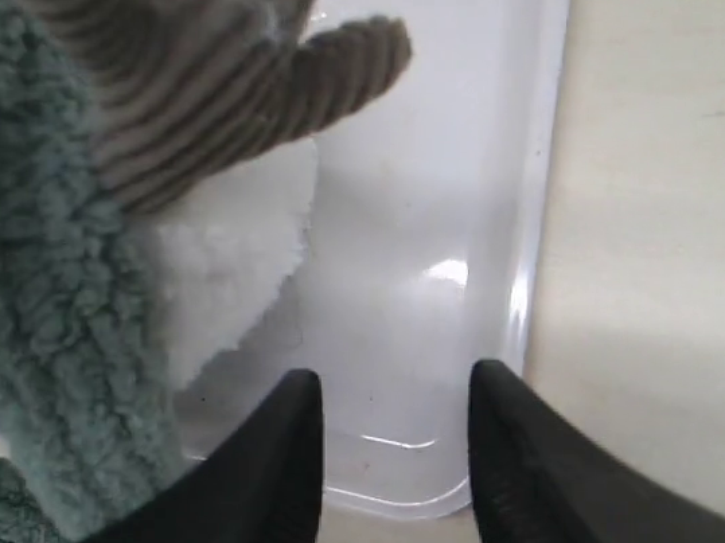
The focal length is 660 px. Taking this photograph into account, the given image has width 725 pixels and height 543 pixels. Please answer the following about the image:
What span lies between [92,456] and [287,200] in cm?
8.0

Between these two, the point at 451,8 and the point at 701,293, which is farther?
the point at 451,8

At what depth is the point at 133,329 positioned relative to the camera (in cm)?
12.2

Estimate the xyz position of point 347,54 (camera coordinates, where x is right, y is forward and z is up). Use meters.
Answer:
(-0.002, 0.102, 0.034)

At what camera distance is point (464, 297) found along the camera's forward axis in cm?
20.1

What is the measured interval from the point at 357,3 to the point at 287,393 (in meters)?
0.158

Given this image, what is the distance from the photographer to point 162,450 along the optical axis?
5.42 inches

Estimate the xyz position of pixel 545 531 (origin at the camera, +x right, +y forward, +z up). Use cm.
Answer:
(2.0, 7.2, -2.8)

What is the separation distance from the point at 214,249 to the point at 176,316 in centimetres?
1.7

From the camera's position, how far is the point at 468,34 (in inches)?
8.11

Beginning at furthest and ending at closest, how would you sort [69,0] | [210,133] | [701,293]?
1. [701,293]
2. [210,133]
3. [69,0]

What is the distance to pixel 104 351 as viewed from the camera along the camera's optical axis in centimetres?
12.1

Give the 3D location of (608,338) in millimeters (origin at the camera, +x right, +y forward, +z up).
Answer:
(69, 188, -19)

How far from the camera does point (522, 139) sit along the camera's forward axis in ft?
0.645

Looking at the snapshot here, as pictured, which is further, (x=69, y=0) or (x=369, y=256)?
(x=369, y=256)

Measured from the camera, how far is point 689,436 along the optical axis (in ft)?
0.589

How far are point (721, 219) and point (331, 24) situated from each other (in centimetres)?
13.4

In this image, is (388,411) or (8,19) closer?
(8,19)

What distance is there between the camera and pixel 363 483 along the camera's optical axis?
0.206 metres

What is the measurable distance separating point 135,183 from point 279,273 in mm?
72

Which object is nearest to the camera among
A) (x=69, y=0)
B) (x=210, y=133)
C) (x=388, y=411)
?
(x=69, y=0)

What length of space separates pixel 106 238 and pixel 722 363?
15.7 centimetres

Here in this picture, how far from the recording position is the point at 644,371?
7.25 inches
